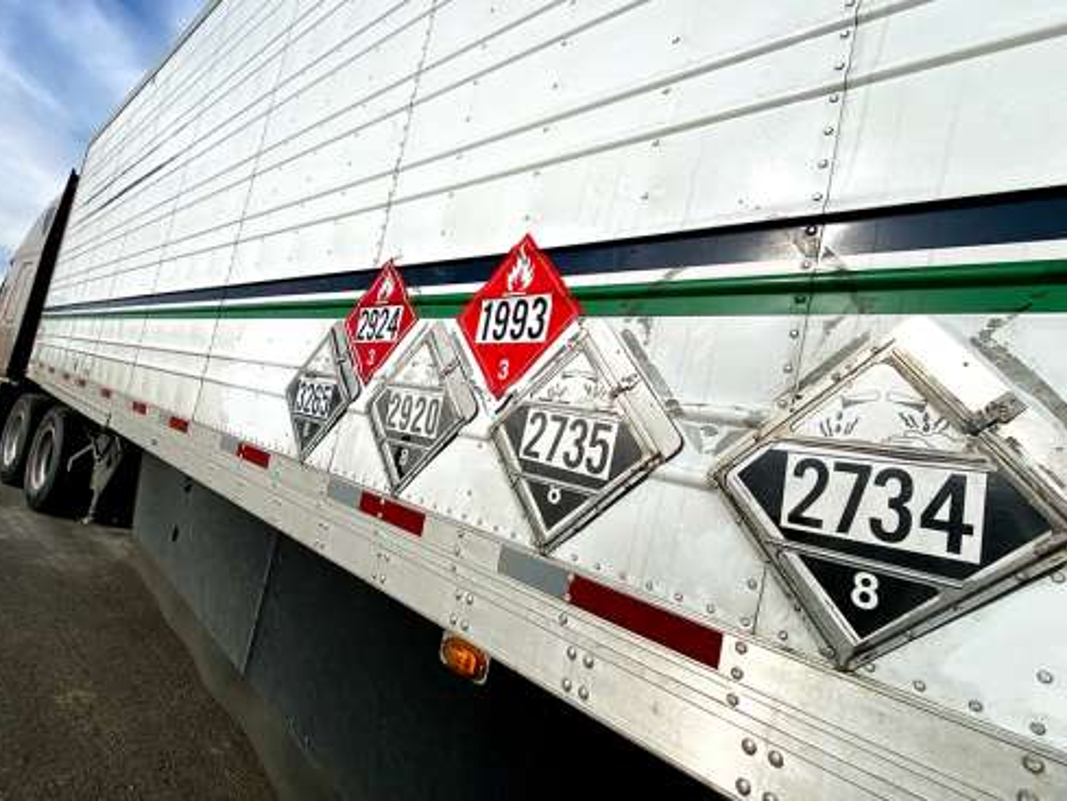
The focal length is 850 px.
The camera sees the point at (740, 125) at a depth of 1.63 m.
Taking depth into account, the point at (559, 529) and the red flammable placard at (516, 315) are 0.55 m apart.
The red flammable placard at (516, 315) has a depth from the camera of 2.00 m.
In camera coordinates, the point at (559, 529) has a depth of 1.72 m.
